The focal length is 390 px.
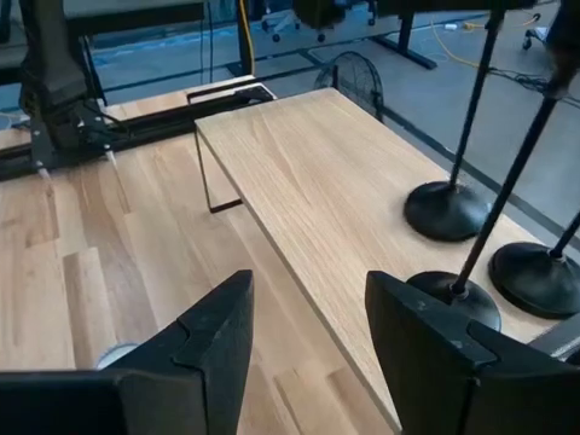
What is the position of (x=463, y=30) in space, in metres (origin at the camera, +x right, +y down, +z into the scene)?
(1.598, -1.723, 3.644)

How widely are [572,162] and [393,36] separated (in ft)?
6.484

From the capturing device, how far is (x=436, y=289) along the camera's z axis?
0.273 m

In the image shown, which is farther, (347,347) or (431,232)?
(431,232)

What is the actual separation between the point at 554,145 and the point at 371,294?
269.6 centimetres

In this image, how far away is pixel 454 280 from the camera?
10.74 inches

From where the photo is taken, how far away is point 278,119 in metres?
0.483

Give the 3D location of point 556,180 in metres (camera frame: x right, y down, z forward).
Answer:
(1.374, -0.190, 2.045)

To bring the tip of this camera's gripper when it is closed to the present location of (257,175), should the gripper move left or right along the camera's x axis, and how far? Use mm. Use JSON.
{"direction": "left", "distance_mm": 41}

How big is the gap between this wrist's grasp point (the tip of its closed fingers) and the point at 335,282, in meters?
0.197

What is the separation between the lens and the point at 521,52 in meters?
3.241

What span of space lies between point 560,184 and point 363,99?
110.7 cm

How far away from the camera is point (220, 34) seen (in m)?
3.630

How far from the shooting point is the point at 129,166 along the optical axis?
26.20 inches

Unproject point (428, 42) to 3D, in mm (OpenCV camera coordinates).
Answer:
(1212, -1532, 3463)

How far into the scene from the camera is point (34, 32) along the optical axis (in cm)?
50.4

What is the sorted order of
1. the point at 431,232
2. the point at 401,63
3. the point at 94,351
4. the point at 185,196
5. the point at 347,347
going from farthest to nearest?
the point at 401,63
the point at 185,196
the point at 94,351
the point at 431,232
the point at 347,347

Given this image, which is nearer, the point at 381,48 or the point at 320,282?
the point at 320,282

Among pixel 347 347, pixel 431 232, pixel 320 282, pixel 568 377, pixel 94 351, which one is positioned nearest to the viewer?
pixel 568 377

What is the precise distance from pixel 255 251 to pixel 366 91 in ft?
5.218

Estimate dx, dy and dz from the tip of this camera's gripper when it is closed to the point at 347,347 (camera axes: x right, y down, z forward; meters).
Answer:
(0.031, 0.068, 0.154)

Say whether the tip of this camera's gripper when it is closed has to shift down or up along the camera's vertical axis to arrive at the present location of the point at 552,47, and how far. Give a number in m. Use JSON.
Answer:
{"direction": "up", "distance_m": 0.087}

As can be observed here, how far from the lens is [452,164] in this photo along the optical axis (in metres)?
2.131

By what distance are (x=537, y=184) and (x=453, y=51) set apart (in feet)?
5.798

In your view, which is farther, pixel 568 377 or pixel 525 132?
pixel 525 132

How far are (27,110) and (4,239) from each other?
0.213 meters

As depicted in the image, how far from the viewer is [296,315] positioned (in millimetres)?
452
